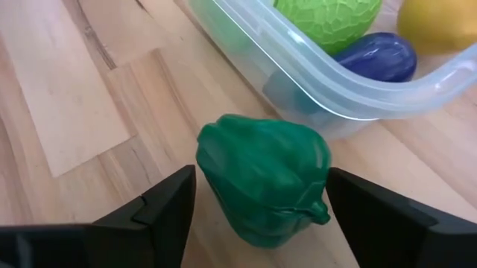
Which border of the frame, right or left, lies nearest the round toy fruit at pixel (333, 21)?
right

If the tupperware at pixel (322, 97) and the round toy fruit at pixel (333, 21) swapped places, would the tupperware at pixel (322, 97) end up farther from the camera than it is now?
yes

